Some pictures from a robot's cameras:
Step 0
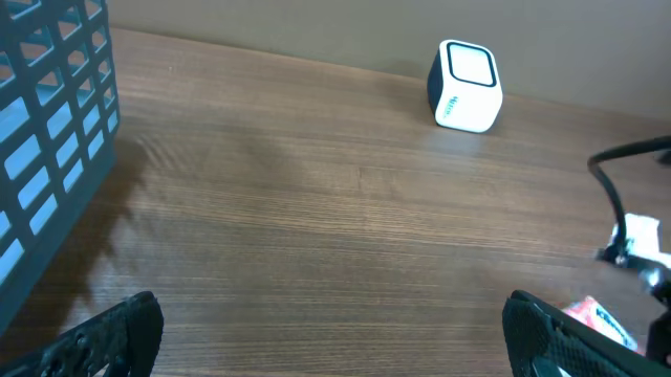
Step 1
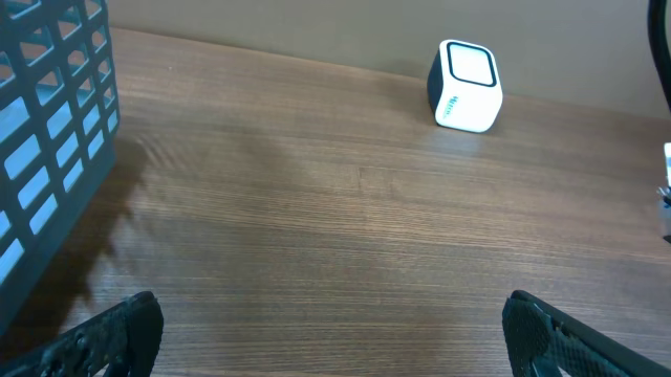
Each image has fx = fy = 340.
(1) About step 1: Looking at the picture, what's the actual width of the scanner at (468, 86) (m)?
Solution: 0.11 meters
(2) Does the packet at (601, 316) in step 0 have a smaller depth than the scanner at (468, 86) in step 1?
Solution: yes
